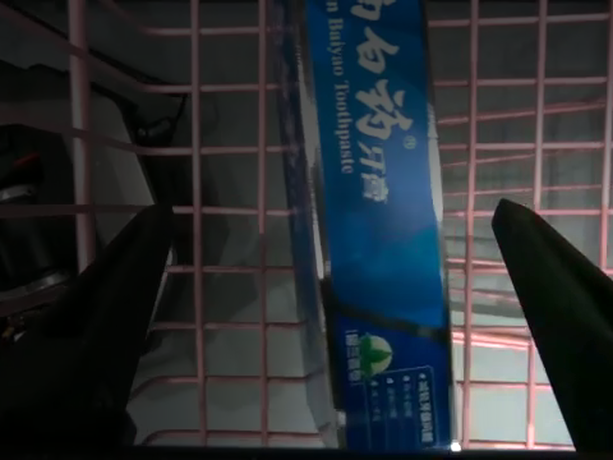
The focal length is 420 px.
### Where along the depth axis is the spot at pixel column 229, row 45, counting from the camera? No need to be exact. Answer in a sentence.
The depth is 30 in.

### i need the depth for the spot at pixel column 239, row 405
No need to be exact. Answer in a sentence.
I'd estimate 32 in.

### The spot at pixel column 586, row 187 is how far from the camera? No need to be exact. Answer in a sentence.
The spot at pixel column 586, row 187 sits about 28 in away.

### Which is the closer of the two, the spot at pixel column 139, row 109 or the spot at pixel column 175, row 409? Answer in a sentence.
I'd say the spot at pixel column 139, row 109.

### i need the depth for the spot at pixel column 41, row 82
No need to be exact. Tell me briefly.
23 in, roughly.

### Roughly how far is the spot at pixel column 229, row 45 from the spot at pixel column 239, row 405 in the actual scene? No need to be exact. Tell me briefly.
Approximately 27 in.

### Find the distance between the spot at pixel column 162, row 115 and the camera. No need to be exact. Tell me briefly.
26 in, roughly.

